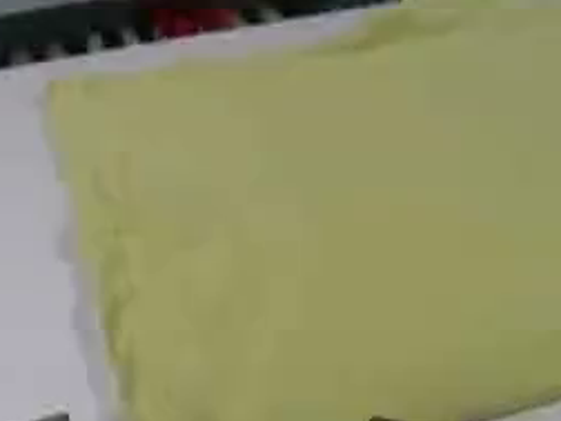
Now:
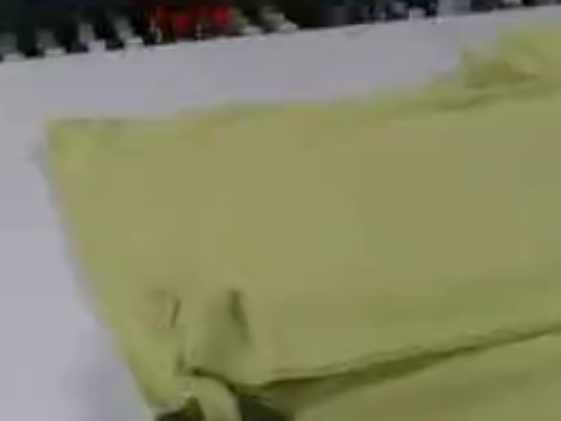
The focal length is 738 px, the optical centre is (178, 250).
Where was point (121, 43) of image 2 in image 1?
[128, 51]
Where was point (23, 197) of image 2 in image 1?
[36, 169]
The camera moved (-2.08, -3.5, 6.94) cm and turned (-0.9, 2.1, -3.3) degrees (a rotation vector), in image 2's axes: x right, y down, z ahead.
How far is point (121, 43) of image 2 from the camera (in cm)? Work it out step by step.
Same point in image 1: (128, 51)
Lens distortion: small
Corrected for the turn = (128, 51) rotated by (0.9, -2.1, 3.3) degrees = (112, 35)
Shift in x = 112 - 121 = -9 px, too small to triangulate
Estimated depth ~ 132.9 cm
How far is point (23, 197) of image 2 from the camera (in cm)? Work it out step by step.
Same point in image 1: (36, 169)
Lens distortion: small
Corrected for the turn = (36, 169) rotated by (0.9, -2.1, 3.3) degrees = (13, 148)
Shift in y = 148 - 197 = -49 px
Pixels from centre = 148 - 250 = -102 px
Depth = (focal length * move down - pixels from centre * move ahead) / shift = (738 * (-3.5) - (-102) * 6.94) / (-49) = (-2583 - (-707.88)) / (-49) = -1875.12 / (-49) = 38.3 cm
